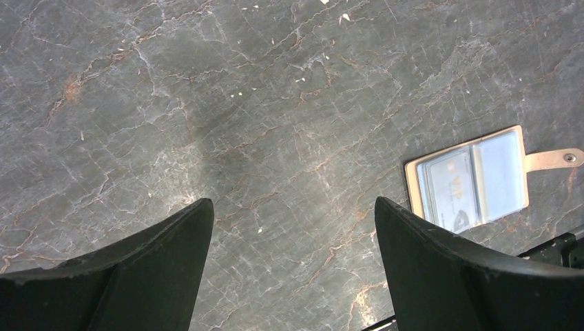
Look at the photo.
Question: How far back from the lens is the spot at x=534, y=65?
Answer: around 34.1 centimetres

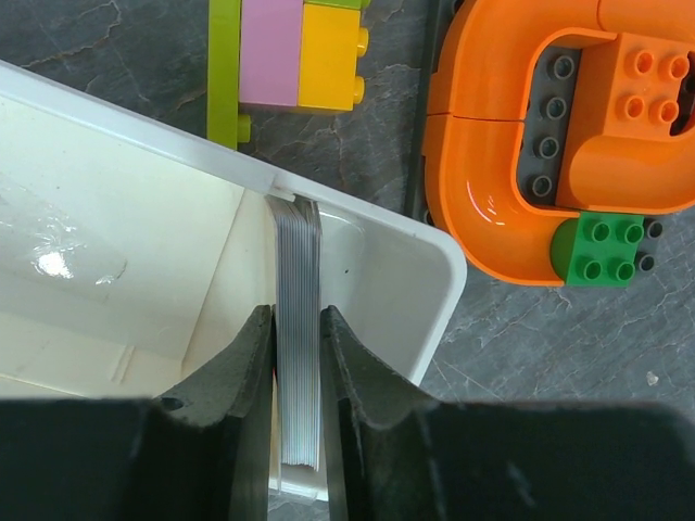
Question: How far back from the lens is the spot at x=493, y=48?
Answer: around 17.7 centimetres

